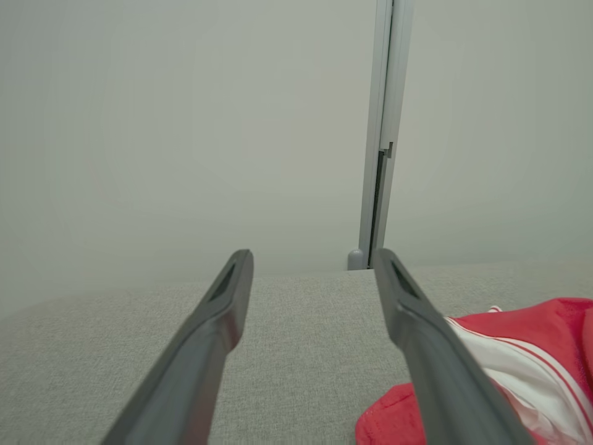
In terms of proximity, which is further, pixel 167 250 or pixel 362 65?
pixel 167 250

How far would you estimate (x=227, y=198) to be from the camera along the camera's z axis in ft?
2.281

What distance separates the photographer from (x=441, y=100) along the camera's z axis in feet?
2.098

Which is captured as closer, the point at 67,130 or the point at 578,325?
the point at 578,325

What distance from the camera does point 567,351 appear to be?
0.199 meters

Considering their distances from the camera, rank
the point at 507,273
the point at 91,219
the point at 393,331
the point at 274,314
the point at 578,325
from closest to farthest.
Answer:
the point at 393,331, the point at 578,325, the point at 274,314, the point at 507,273, the point at 91,219

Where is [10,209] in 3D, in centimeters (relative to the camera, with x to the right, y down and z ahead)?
(-60.3, -2.8, 66.5)

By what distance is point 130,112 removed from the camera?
0.617 m

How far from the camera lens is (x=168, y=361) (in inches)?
2.56

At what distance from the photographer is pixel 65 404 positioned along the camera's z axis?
0.243 m

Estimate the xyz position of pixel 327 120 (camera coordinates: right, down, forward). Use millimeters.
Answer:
(66, -214, 647)

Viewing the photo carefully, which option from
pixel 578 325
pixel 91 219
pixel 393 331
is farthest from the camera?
pixel 91 219

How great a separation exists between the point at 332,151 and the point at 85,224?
56.4 centimetres

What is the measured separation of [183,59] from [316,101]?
0.856 feet

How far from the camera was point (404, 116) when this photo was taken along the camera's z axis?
0.650 metres

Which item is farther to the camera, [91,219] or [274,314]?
[91,219]

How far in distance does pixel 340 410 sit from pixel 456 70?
0.681 metres

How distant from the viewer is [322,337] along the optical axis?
0.297 m

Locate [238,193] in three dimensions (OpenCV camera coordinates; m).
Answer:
(-0.127, -0.062, 0.693)

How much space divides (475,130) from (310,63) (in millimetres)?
397

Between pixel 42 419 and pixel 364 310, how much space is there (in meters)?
0.300

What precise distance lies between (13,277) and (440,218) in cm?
103.1

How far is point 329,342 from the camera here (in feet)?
0.951
